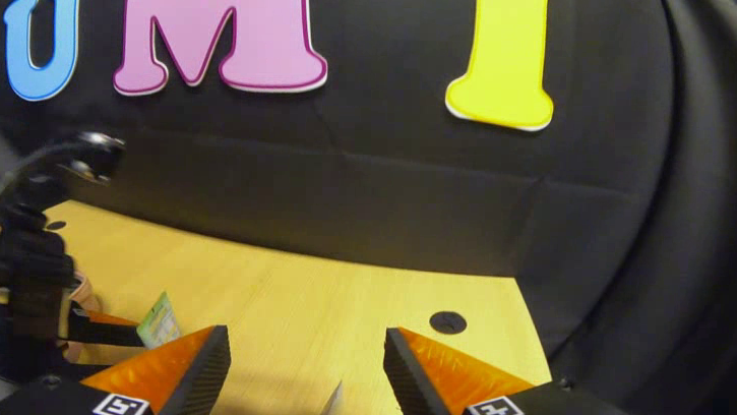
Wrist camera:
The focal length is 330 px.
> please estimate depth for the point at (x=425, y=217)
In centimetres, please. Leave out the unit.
49.8
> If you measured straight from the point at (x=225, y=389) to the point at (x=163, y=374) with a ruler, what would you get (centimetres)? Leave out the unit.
26.5
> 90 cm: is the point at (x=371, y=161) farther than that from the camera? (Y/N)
N
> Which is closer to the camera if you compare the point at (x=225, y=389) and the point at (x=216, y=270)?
point at (x=225, y=389)
